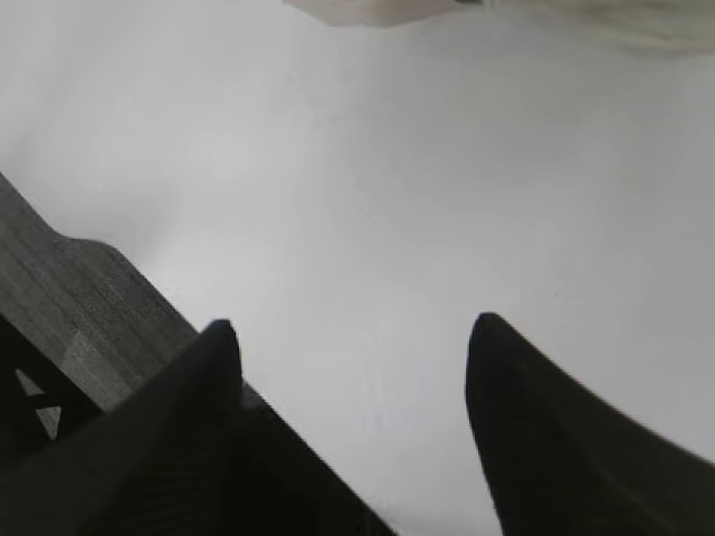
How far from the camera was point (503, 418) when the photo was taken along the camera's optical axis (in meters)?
0.098

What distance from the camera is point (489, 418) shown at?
0.105 m

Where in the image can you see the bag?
(369, 10)

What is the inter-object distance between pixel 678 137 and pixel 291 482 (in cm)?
22.4

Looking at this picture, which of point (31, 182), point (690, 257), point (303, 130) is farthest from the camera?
point (31, 182)

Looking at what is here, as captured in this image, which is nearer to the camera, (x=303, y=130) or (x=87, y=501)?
(x=87, y=501)

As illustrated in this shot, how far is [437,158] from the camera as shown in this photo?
9.03 inches

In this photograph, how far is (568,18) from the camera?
20.3cm

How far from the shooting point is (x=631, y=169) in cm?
19.3

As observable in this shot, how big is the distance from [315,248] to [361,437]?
0.089 metres

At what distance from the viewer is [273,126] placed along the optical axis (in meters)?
0.272

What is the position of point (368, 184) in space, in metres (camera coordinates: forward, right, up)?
(0.248, 0.004, 0.029)

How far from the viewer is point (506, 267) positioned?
21.4cm

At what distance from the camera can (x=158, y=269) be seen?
312mm

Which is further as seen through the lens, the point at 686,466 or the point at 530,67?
the point at 530,67

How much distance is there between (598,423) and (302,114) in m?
0.214

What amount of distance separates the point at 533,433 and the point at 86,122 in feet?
1.091

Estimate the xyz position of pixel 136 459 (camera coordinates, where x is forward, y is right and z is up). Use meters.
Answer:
(0.070, -0.028, -0.027)
